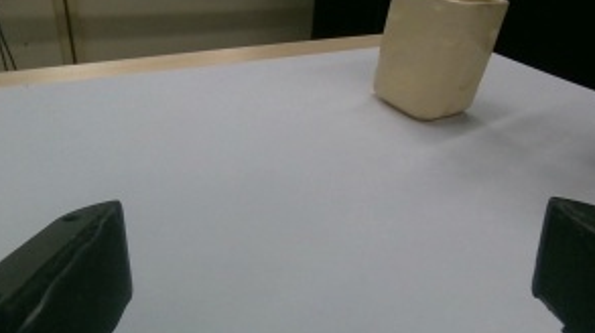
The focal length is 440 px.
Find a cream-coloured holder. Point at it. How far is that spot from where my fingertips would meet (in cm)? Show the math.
Where the fingertips would meet: pixel (326, 218), depth ≈ 11.4 cm
Cream-coloured holder: pixel (437, 45), depth ≈ 37.1 cm
Ahead = object depth − fingertip depth = 37.1 − 11.4 = 25.7 cm
Right of the fingertips ≈ 11.6 cm
Down from the fingertips ≈ -12.9 cm
Total distance = √(ahead² + right² + down²) = √(25.7² + 11.6² + (-12.9)²) = 31.0 cm
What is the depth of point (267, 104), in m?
0.405
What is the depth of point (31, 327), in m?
0.060
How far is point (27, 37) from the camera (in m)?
1.304
